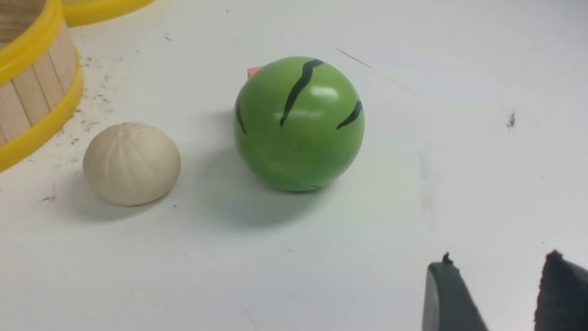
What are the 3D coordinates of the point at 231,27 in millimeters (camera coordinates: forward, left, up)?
(454, 57, 124)

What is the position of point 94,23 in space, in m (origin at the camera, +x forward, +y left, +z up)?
(0.457, 0.180, 0.128)

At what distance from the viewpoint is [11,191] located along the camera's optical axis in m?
0.299

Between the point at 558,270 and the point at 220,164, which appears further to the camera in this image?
the point at 220,164

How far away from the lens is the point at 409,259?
0.864 feet

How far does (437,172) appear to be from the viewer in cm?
31.4

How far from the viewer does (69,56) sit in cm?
35.6

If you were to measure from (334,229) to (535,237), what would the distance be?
111mm

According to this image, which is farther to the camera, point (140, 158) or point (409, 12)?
point (409, 12)

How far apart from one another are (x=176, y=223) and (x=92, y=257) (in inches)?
1.82

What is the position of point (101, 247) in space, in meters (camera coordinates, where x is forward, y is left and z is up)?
(0.268, 0.103, -0.044)

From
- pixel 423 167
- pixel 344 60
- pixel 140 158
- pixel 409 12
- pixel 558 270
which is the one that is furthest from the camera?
pixel 409 12

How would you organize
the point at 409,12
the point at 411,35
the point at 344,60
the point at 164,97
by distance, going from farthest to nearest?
the point at 409,12
the point at 411,35
the point at 344,60
the point at 164,97

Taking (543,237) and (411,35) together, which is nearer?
(543,237)

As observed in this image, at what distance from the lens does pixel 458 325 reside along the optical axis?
0.086 m

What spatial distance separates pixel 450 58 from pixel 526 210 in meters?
0.173

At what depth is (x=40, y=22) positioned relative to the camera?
0.319 meters

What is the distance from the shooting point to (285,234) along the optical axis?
27.6 centimetres

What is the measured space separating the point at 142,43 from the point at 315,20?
0.156m

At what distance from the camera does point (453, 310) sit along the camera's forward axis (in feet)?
0.294

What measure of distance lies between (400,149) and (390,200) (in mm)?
50

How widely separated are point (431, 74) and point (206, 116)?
0.181 meters

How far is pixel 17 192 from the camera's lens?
0.298 m
